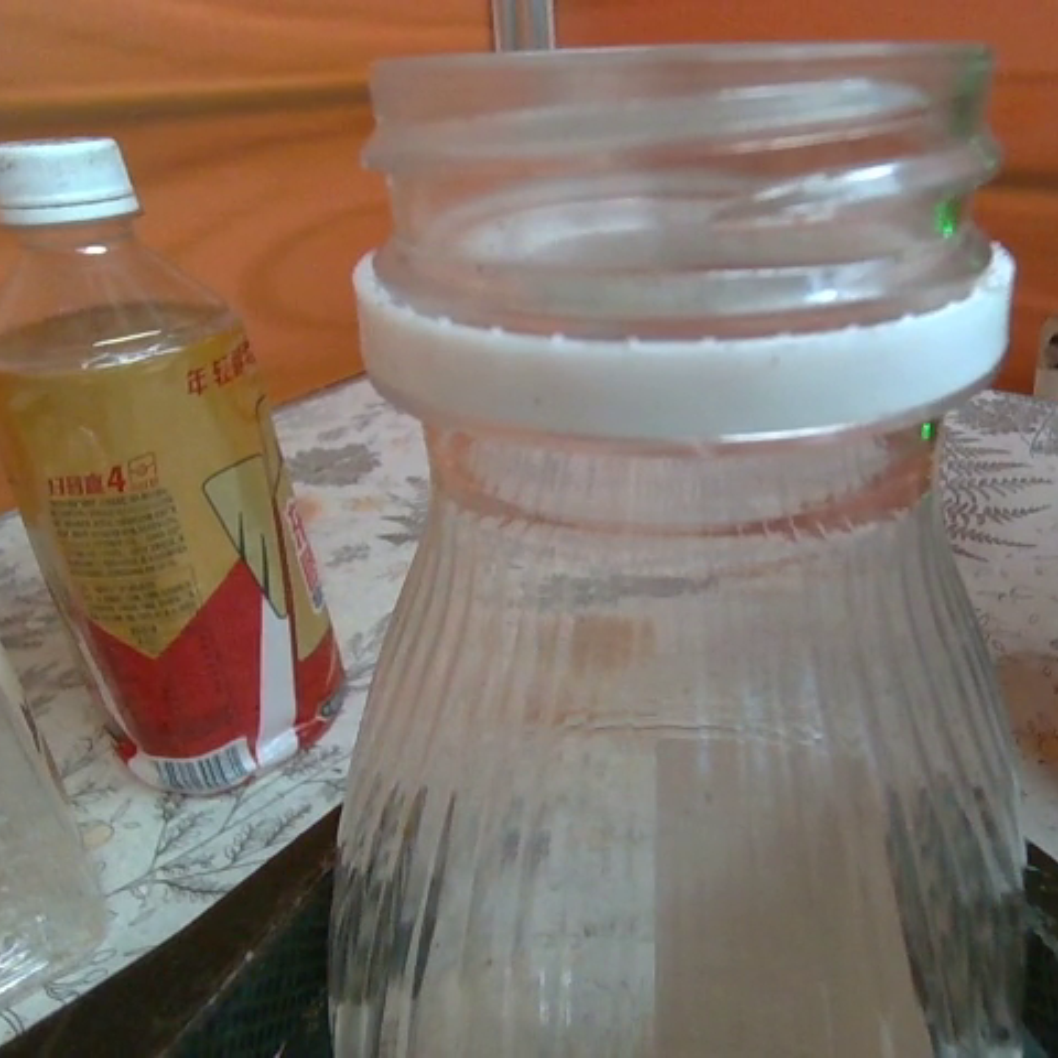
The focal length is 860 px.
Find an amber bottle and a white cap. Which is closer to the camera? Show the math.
Amber bottle: pixel (144, 552), depth ≈ 22.2 cm
White cap: pixel (58, 177), depth ≈ 19.7 cm
Compare the depths: 19.7 < 22.2
Closer: white cap
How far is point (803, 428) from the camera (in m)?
0.061
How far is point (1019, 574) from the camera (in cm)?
36.4
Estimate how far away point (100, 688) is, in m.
0.254
